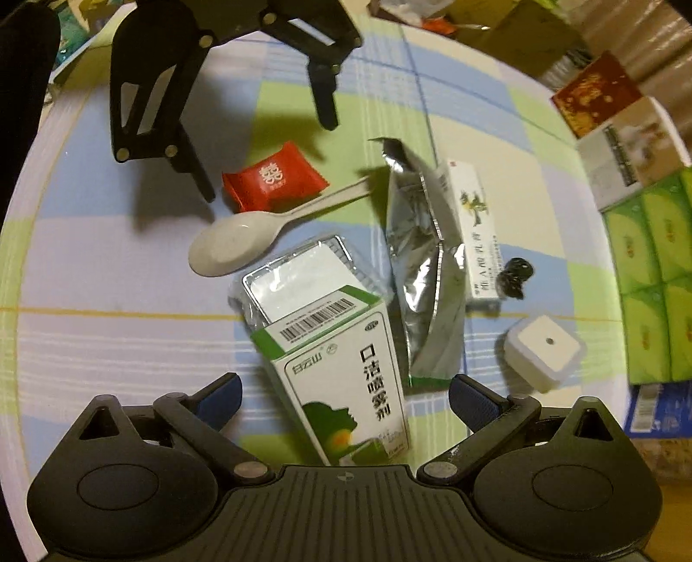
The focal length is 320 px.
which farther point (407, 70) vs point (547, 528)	Point (407, 70)
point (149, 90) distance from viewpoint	4.3in
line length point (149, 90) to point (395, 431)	8.3in
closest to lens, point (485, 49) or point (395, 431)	Point (395, 431)
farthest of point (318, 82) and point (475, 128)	Point (475, 128)
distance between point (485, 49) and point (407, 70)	34.5in
